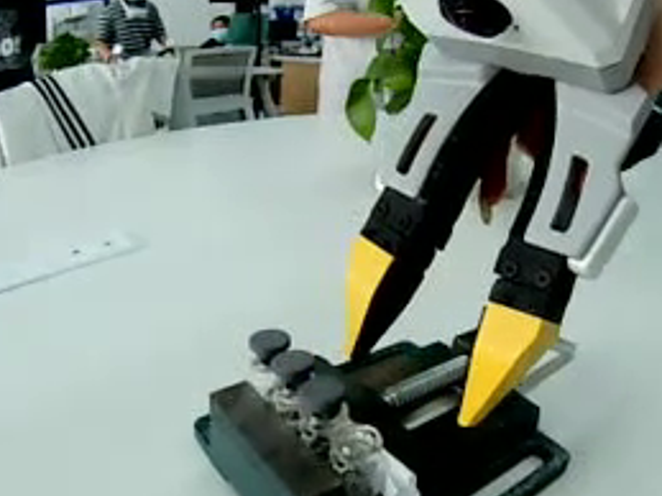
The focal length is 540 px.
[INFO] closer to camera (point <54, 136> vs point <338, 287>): point <338, 287>
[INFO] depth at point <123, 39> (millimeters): 3913
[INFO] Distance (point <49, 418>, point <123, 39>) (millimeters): 4326
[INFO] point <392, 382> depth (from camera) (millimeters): 267
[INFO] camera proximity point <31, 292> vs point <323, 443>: point <323, 443>
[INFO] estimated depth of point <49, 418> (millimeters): 278
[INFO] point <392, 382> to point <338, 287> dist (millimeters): 181
